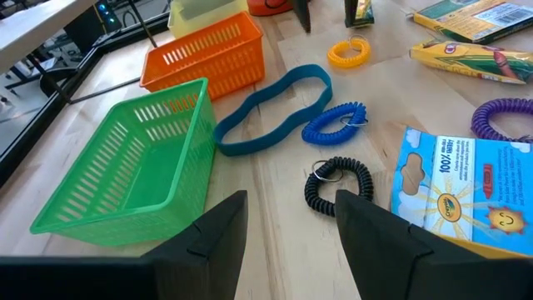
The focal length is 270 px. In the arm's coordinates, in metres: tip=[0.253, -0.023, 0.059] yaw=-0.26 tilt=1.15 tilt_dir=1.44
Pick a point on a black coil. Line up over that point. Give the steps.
Black coil: at (343, 163)
Going straight down, the gripper lands at: (324, 272)
Offset right in the picture ≈ 0.027 m
Offset up in the picture ≈ 0.075 m
Picture right, in the arm's axes = (cos(yaw), sin(yaw)) = (cos(-0.26), sin(-0.26)) = (0.966, -0.257)
Picture up, in the arm's axes = (-sin(yaw), cos(yaw)) = (0.257, 0.966)
Move = offset right · picture right + offset up · picture up = 0.027 · (0.966, -0.257) + 0.075 · (0.257, 0.966) = (0.045, 0.066) m
New position = tip + move = (0.253, -0.023) + (0.045, 0.066) = (0.298, 0.043) m
Distance to move = √(0.045² + 0.066²) = 0.080 m
Already lined up (within 0.02 m)? 0.080 ≥ 0.02, so no
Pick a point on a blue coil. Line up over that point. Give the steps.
Blue coil: at (313, 137)
Going straight down, the gripper lands at: (324, 272)
Offset right in the picture ≈ 0.008 m (as if seen from straight overhead; perspective puts the point's pixel left of the landing spot)
Offset up in the picture ≈ 0.112 m
Picture right, in the arm's axes = (cos(yaw), sin(yaw)) = (cos(-0.26), sin(-0.26)) = (0.966, -0.257)
Picture up, in the arm's axes = (-sin(yaw), cos(yaw)) = (0.257, 0.966)
Move = offset right · picture right + offset up · picture up = 0.008 · (0.966, -0.257) + 0.112 · (0.257, 0.966) = (0.037, 0.106) m
New position = tip + move = (0.253, -0.023) + (0.037, 0.106) = (0.290, 0.083) m
Distance to move = √(0.037² + 0.106²) = 0.112 m
Already lined up (within 0.02 m)? 0.112 ≥ 0.02, so no
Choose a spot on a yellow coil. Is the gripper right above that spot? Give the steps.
Yellow coil: at (360, 45)
Going straight down, the gripper lands at: (324, 272)
Offset right in the picture ≈ 0.079 m
Offset up in the picture ≈ 0.250 m
Picture right, in the arm's axes = (cos(yaw), sin(yaw)) = (cos(-0.26), sin(-0.26)) = (0.966, -0.257)
Picture up, in the arm's axes = (-sin(yaw), cos(yaw)) = (0.257, 0.966)
Move = offset right · picture right + offset up · picture up = 0.079 · (0.966, -0.257) + 0.250 · (0.257, 0.966) = (0.141, 0.221) m
New position = tip + move = (0.253, -0.023) + (0.141, 0.221) = (0.394, 0.198) m
Distance to move = √(0.141² + 0.221²) = 0.262 m
Lined up (within 0.02 m)? 0.262 ≥ 0.02, so no
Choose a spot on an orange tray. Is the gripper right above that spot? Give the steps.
Orange tray: at (217, 54)
Going straight down, the gripper lands at: (324, 272)
Offset right in the picture ≈ -0.077 m
Offset up in the picture ≈ 0.222 m
Picture right, in the arm's axes = (cos(yaw), sin(yaw)) = (cos(-0.26), sin(-0.26)) = (0.966, -0.257)
Picture up, in the arm's axes = (-sin(yaw), cos(yaw)) = (0.257, 0.966)
Move = offset right · picture right + offset up · picture up = -0.077 · (0.966, -0.257) + 0.222 · (0.257, 0.966) = (-0.017, 0.234) m
New position = tip + move = (0.253, -0.023) + (-0.017, 0.234) = (0.236, 0.211) m
Distance to move = √((-0.017)² + 0.234²) = 0.235 m
Lined up (within 0.02 m)? 0.235 ≥ 0.02, so no
